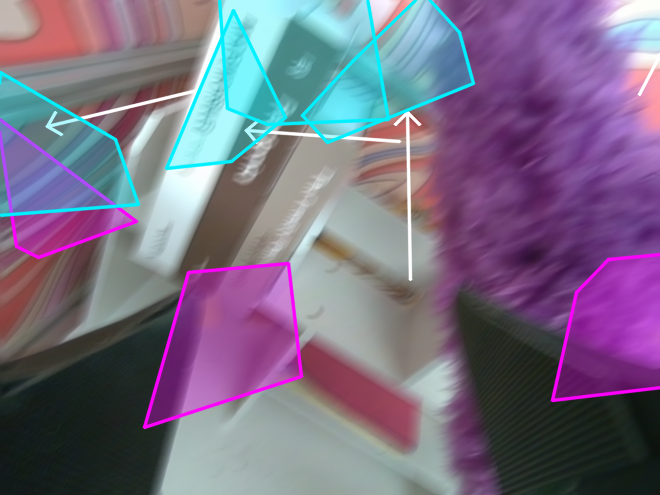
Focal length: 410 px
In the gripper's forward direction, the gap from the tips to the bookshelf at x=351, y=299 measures 20.2 cm.
